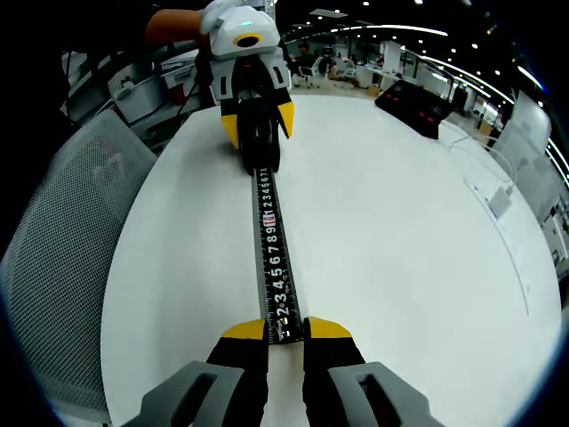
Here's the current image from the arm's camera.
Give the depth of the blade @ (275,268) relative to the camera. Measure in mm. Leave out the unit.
142

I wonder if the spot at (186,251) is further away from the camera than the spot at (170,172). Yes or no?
no

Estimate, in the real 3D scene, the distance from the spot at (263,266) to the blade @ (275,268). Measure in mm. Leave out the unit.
9

